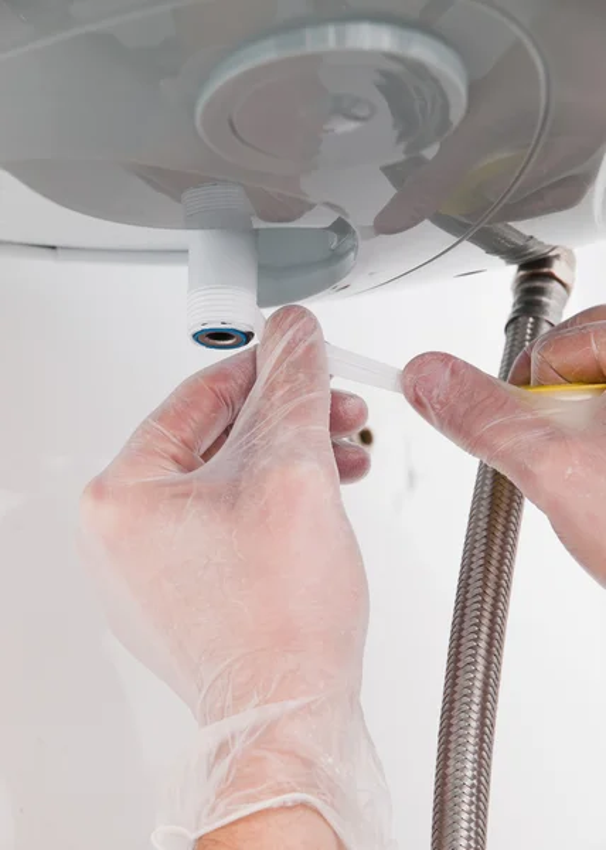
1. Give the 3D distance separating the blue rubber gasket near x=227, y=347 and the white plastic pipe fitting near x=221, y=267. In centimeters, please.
4.0 centimeters
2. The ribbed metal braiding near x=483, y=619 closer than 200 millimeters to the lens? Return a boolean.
False
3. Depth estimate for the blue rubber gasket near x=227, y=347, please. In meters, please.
0.415 meters
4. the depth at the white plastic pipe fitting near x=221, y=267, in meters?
0.381 meters
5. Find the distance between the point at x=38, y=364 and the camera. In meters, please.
0.495 meters
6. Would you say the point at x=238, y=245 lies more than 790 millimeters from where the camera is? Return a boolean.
False
